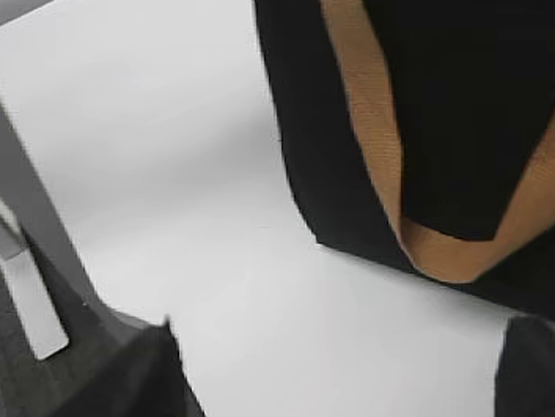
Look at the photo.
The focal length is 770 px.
From the viewpoint of this photo, the spot at pixel (301, 228) is 486 mm away.
The z-distance from the camera to the spot at pixel (293, 290) is 457 mm.
As the crow flies, the spot at pixel (426, 277) to the spot at pixel (293, 290) is 80 mm.
The camera sees the spot at pixel (307, 115) at a depth of 416 mm.
The z-distance from the camera to the spot at pixel (381, 310) is 427 mm.
